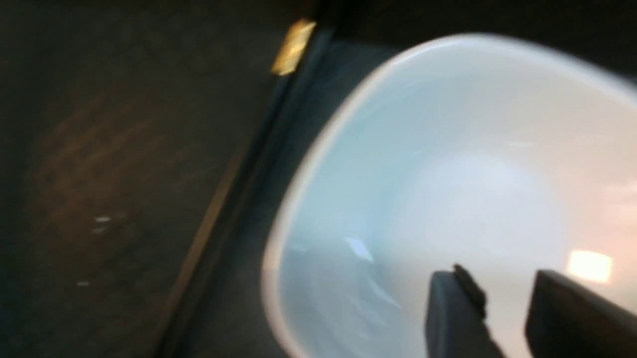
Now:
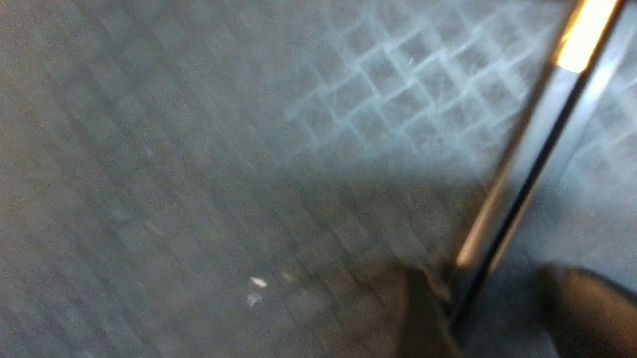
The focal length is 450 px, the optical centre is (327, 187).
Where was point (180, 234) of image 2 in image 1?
[61, 180]
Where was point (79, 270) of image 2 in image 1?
out of view
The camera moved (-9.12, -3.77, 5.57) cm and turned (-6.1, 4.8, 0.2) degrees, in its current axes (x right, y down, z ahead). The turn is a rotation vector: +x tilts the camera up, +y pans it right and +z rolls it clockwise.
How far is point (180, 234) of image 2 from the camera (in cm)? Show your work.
Match in image 1: (61, 180)
Lens distortion: small
Without the rotation = (61, 180) rotated by (6.1, -4.8, -0.2) degrees = (5, 131)
Disparity in x = 5 - 180 = -175 px
Pixels from centre = 5 - 327 = -322 px
Depth = (focal length · move right - pixels from centre · move ahead) / disparity = (450 · (-9.12) - (-322) · 5.57) / (-175) = (-4104 - (-1793.54)) / (-175) = -2310.46 / (-175) = 13.2 cm
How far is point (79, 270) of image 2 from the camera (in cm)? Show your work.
Match in image 1: out of view, so can't triangulate
Depth by eye ≈ 13.7 cm
